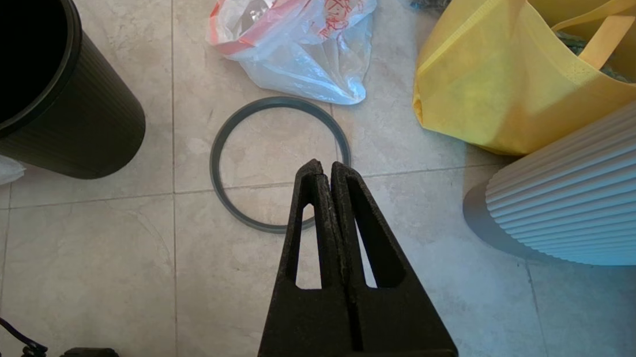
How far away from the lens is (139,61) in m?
0.714

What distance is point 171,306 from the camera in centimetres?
61.1

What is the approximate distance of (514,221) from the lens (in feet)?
1.735

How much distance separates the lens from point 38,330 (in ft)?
1.943

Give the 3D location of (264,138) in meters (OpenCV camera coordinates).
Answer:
(-0.103, -0.075, 0.695)

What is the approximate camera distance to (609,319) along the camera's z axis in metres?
0.641

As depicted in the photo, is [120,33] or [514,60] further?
[120,33]

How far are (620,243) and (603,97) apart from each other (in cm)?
15.8

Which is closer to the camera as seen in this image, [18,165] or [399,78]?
[18,165]

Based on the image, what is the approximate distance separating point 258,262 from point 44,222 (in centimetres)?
40.0

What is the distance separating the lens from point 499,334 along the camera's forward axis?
62.3cm

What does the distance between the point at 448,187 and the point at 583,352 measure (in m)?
0.351

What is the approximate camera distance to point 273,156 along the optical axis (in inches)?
27.07

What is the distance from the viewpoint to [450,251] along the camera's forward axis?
2.148 ft

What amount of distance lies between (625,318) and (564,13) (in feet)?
1.709

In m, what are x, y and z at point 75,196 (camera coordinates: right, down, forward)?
(-0.449, 0.033, 0.654)

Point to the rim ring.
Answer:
[279,162]

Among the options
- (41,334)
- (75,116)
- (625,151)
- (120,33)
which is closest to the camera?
(625,151)
